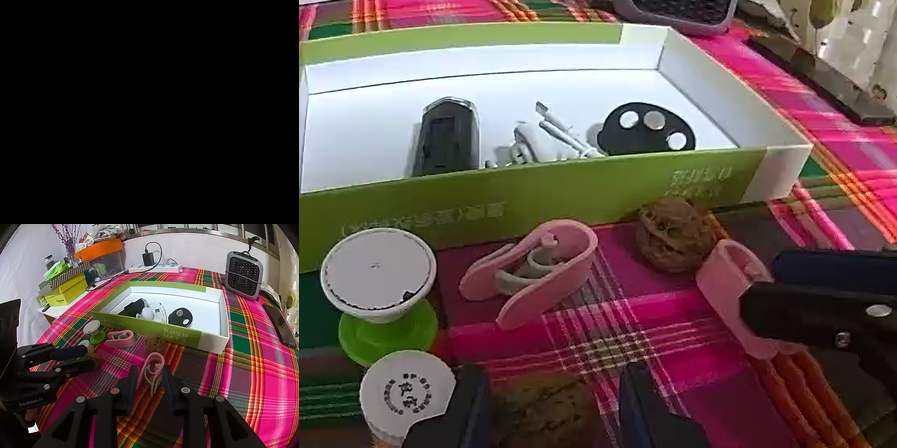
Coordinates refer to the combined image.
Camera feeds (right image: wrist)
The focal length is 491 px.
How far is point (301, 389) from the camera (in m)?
0.136
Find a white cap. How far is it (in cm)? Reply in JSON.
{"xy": [407, 398], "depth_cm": 12.1}
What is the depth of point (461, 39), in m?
0.268
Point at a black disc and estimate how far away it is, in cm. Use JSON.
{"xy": [645, 131], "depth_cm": 23.2}
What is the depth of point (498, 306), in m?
0.170
